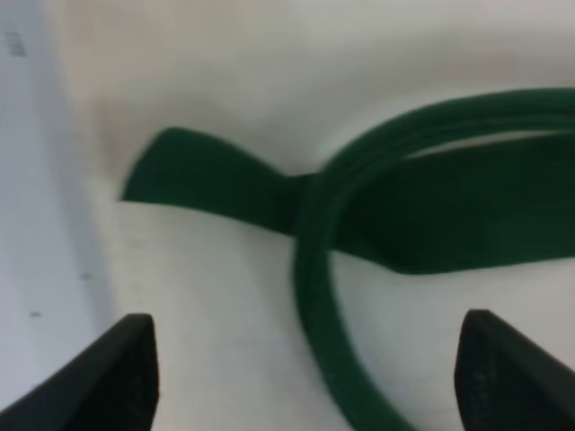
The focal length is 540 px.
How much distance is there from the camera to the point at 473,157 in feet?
0.692

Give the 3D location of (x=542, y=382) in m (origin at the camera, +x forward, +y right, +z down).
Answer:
(0.090, 0.041, 0.027)

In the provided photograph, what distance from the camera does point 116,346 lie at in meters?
0.103

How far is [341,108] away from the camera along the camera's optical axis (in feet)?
0.704

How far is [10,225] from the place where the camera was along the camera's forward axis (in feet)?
0.785

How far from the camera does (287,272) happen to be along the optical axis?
0.229m

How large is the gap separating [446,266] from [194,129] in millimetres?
116

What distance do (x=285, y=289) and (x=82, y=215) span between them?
93 mm

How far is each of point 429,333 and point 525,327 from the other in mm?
39

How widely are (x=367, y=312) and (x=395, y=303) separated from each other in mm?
13

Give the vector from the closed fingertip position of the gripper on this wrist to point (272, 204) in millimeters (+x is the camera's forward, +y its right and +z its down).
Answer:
(96, -11, -36)

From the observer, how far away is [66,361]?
0.250m

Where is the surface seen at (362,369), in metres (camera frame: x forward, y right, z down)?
(0.234, 0.030, 0.064)

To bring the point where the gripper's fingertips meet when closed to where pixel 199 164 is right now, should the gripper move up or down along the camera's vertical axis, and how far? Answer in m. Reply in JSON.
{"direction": "up", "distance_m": 0.052}

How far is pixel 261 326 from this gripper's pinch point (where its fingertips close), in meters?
0.111

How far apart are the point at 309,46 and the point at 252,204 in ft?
0.213

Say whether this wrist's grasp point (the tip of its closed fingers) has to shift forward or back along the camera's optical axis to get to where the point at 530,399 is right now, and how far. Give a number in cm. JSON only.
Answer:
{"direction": "back", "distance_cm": 3.3}

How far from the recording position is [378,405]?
0.234m

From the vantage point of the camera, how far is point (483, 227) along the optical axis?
21.7cm

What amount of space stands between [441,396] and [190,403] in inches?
4.27

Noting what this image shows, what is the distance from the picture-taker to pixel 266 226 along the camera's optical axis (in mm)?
222

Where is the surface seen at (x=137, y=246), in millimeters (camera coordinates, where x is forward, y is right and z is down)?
(235, -66, 12)
